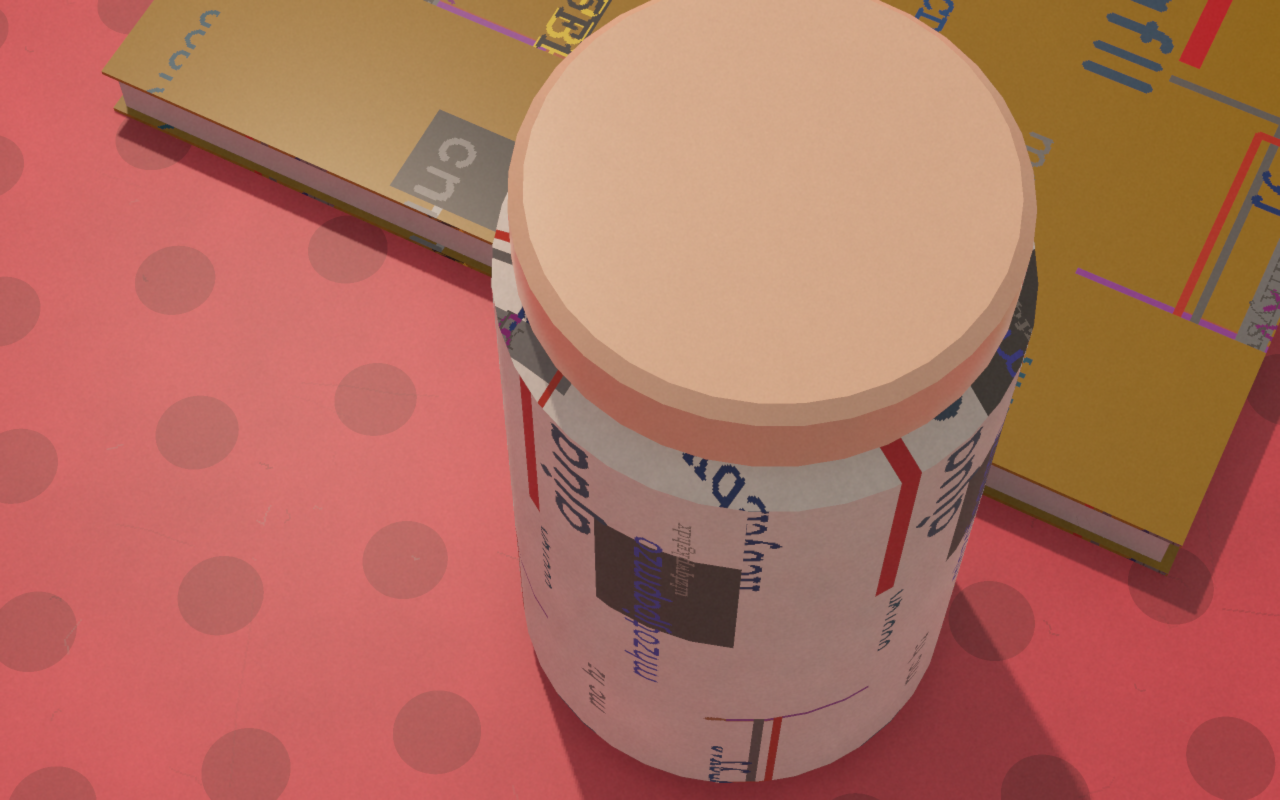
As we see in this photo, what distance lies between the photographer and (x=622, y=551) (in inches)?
12.76

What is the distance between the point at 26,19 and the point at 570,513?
0.672 ft

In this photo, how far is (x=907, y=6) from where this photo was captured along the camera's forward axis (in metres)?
0.459

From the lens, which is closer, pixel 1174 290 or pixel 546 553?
pixel 546 553

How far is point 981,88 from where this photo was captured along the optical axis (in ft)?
1.005

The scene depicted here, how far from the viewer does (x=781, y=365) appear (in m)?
0.287

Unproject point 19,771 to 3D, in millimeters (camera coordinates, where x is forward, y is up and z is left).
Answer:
(401, -62, 104)

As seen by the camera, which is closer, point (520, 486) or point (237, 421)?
point (520, 486)

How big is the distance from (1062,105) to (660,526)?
0.173m

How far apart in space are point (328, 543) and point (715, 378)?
5.94 inches

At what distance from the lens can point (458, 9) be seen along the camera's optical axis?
0.458 meters

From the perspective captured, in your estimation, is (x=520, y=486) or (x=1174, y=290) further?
(x=1174, y=290)

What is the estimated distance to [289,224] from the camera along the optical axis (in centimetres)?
45.1

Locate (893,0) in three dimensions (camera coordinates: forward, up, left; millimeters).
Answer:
(460, 77, -49)

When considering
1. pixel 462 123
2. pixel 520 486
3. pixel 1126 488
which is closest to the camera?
pixel 520 486

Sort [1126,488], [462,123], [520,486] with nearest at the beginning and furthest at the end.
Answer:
[520,486], [1126,488], [462,123]

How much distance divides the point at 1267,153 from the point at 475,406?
0.154 m

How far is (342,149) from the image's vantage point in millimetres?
443

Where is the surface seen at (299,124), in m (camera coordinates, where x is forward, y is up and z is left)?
(0.446, 0.051, 0.063)

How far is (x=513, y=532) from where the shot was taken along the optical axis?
42.1 cm

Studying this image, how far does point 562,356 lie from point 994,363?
0.184 feet

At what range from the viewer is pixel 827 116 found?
0.998 ft
